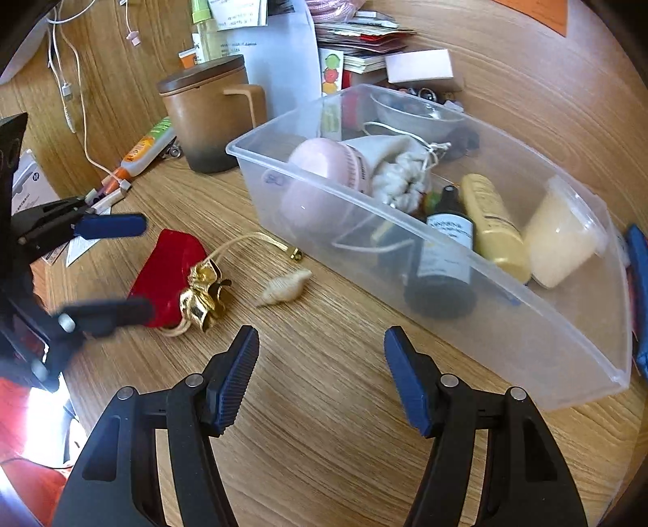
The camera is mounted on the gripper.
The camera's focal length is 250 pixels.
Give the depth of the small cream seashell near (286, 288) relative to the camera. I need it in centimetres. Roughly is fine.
15
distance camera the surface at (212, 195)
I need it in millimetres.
214
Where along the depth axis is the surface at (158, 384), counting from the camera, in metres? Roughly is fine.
0.12
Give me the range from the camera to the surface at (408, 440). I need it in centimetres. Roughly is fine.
10
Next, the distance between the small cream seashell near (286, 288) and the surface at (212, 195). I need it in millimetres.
134
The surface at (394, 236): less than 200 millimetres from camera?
yes
